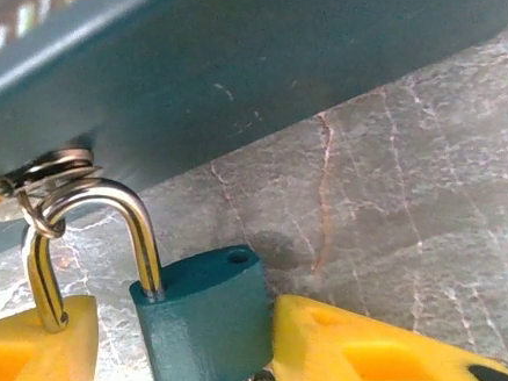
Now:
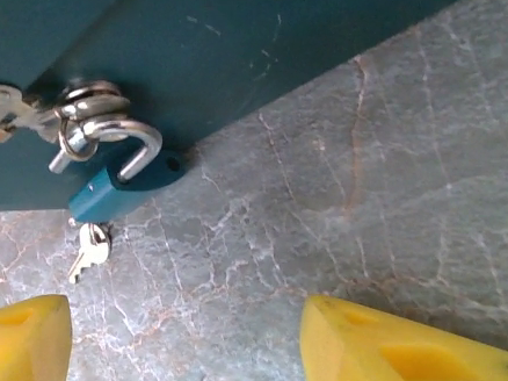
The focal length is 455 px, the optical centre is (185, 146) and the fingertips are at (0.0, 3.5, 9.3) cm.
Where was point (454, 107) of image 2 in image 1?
[421, 168]
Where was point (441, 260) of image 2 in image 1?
[416, 315]
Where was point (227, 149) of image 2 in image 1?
[173, 202]
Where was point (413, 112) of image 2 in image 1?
[381, 170]
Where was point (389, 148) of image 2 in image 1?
[358, 205]
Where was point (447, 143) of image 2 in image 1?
[416, 202]
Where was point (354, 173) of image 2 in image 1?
[323, 230]
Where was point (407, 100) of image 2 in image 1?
[375, 159]
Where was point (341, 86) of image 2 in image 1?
[305, 141]
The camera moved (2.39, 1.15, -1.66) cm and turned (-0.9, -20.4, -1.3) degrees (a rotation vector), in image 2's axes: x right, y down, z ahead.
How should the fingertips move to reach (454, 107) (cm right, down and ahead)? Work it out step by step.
Same point in image 1: (421, 168)
Lens distortion: small
Corrected for the turn = (421, 168) rotated by (0.9, 20.4, 1.3) degrees = (686, 176)
Shift in x = 686 - 454 = 232 px
Pixels from centre = 686 - 185 = 501 px
Depth = (focal length * move right - pixels from centre * move ahead) / shift = (455 * 2.39 - 501 * (-1.66)) / 232 = (1087.45 - (-831.66)) / 232 = 1919.11 / 232 = 8.3 cm
Right of the camera = (x - centre x) * depth / focal length = (454 - 185) * 8.3 / 455 = 4.9 cm
Down from the camera = (y - centre y) * depth / focal length = (107 - 146) * 8.3 / 455 = -0.7 cm
From the fingertips = (right, down, depth) - fingertips = (4.9, -0.7, 8.3) - (0.0, 3.5, 9.3) = (4.9, -4.2, -1.0) cm
Between the fingers? no
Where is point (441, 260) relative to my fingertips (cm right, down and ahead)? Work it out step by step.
Same point in image 1: (416, 315)
Lens distortion: small
Corrected for the turn = (416, 315) rotated by (0.9, 20.4, 1.3) degrees = (669, 367)
Shift in x = 669 - 441 = 228 px
Pixels from centre = 669 - 185 = 484 px
Depth = (focal length * move right - pixels from centre * move ahead) / shift = (455 * 2.39 - 484 * (-1.66)) / 228 = (1087.45 - (-803.44)) / 228 = 1890.89 / 228 = 8.3 cm
Right of the camera = (x - centre x) * depth / focal length = (441 - 185) * 8.3 / 455 = 4.7 cm
Down from the camera = (y - centre y) * depth / focal length = (260 - 146) * 8.3 / 455 = 2.1 cm
From the fingertips = (right, down, depth) - fingertips = (4.7, 2.1, 8.3) - (0.0, 3.5, 9.3) = (4.7, -1.4, -1.0) cm
Between the fingers? maybe
